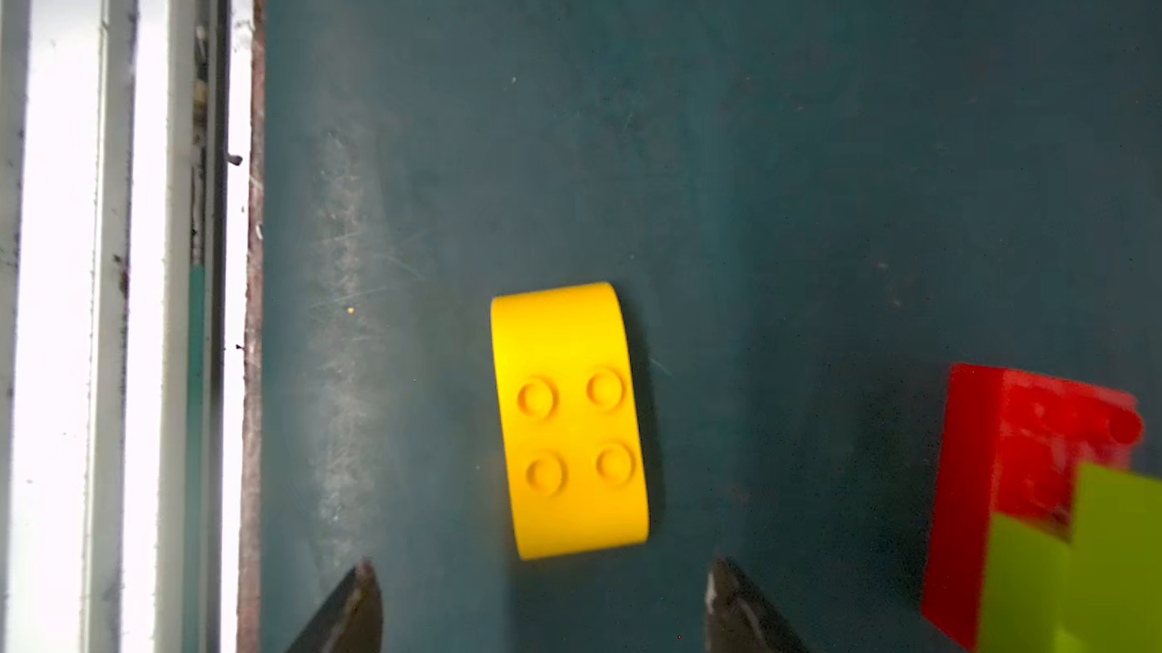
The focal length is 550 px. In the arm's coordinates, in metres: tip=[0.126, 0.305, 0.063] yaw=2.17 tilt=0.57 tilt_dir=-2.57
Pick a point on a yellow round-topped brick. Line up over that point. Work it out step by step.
Yellow round-topped brick: at (570, 420)
Spot straight below the gripper: (524, 531)
Offset right in the image ≈ 0.011 m
Offset up in the image ≈ 0.025 m
Image right, in the arm's axes = (cos(yaw), sin(yaw)) = (cos(2.17), sin(2.17)) = (-0.564, 0.826)
Image up, in the arm's axes = (-sin(yaw), cos(yaw)) = (-0.826, -0.564)
Move = offset right × image right + offset up × image up = 0.011 × (-0.564, 0.826) + 0.025 × (-0.826, -0.564) = (-0.027, -0.005) m
Goal = tip + move = (0.126, 0.305) + (-0.027, -0.005) = (0.099, 0.300) m
Distance to move = √((-0.027)² + (-0.005)²) = 0.027 m
Lined up before moving (within 0.02 m)? 0.027 ≥ 0.02, so no
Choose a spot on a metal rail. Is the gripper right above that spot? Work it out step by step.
Metal rail: at (70, 312)
Spot straight below the gripper: (524, 531)
Offset right in the image ≈ -0.126 m
Offset up in the image ≈ 0.048 m
Image right, in the arm's axes = (cos(yaw), sin(yaw)) = (cos(2.17), sin(2.17)) = (-0.564, 0.826)
Image up, in the arm's axes = (-sin(yaw), cos(yaw)) = (-0.826, -0.564)
Move = offset right × image right + offset up × image up = -0.126 × (-0.564, 0.826) + 0.048 × (-0.826, -0.564) = (0.031, -0.131) m
Goal = tip + move = (0.126, 0.305) + (0.031, -0.131) = (0.157, 0.174) m
Distance to move = √(0.031² + (-0.131)²) = 0.135 m
Lined up (within 0.02 m)? 0.135 ≥ 0.02, so no
